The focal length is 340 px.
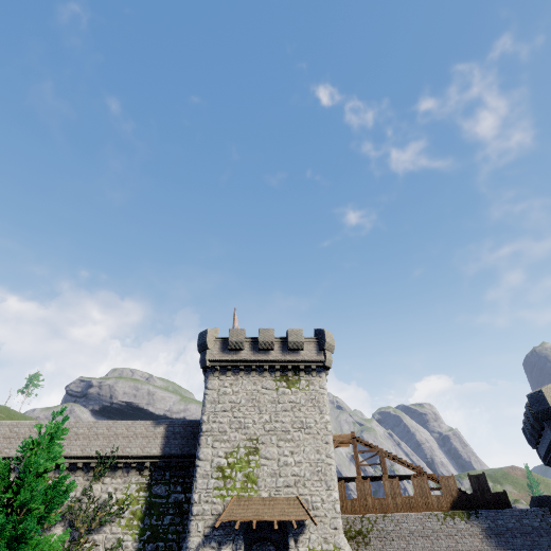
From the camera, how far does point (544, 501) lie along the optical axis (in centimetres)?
2557

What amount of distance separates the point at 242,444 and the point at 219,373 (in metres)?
5.69

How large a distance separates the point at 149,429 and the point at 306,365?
13619 mm

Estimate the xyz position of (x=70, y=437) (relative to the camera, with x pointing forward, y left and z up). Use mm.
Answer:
(26971, 16070, -12958)

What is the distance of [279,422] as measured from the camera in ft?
85.0

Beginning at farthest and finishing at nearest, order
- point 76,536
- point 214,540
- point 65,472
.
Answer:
1. point 65,472
2. point 76,536
3. point 214,540

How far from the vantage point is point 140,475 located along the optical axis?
2600 centimetres

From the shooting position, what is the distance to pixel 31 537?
7897mm

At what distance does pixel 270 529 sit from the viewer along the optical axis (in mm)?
22507

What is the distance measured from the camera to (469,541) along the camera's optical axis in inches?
867

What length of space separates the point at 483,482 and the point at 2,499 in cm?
2814

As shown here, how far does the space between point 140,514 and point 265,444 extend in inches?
395

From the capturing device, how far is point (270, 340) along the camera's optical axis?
29.0 meters

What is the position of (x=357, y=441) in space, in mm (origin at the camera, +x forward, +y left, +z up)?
(29382, -7065, -14557)

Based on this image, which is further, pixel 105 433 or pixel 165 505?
pixel 105 433

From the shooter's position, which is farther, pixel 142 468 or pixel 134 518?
pixel 142 468

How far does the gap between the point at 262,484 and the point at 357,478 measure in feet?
26.5

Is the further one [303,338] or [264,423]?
[303,338]

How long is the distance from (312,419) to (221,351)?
9018mm

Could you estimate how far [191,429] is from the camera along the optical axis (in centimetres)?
2765

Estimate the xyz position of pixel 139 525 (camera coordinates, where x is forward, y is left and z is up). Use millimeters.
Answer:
(24133, 9509, -17696)

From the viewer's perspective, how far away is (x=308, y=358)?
28716mm

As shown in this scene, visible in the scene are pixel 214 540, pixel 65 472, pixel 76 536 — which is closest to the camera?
pixel 214 540
